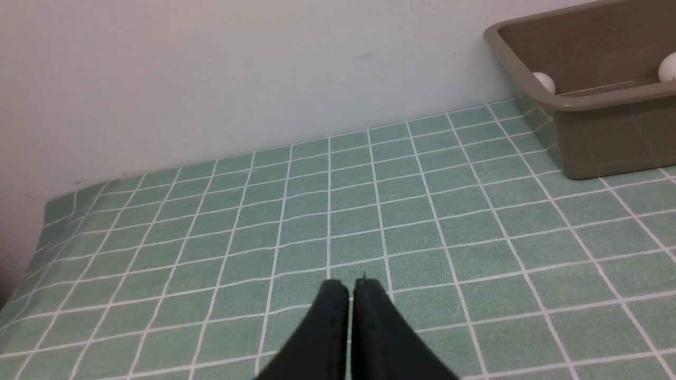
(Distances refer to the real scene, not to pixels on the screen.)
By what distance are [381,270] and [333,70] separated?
0.275 m

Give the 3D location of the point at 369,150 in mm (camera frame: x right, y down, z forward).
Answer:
(33, -52, 539)

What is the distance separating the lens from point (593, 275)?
0.328 metres

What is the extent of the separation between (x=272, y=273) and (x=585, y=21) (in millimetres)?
418

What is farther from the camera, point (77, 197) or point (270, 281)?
point (77, 197)

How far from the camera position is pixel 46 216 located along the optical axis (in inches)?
22.40

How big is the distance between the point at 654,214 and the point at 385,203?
0.213 meters

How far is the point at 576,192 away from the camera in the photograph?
406 millimetres

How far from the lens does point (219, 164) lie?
0.586 metres

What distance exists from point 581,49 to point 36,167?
2.187ft

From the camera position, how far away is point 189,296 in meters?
0.394

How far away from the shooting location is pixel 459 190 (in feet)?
1.447

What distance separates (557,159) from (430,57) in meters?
0.199

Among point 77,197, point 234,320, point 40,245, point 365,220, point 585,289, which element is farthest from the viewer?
point 77,197

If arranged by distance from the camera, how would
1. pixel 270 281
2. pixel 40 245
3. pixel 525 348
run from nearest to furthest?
pixel 525 348 < pixel 270 281 < pixel 40 245

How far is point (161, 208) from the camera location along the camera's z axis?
52.6cm

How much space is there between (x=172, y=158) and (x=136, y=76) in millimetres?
109

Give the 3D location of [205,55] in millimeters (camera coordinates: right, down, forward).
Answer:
(-152, -159, 539)

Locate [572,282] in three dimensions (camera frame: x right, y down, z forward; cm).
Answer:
(15.8, 5.9, 32.6)

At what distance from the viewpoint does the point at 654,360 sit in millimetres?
268

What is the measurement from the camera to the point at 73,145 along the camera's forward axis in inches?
23.41

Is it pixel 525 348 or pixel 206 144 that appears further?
pixel 206 144

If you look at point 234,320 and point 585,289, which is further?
point 234,320
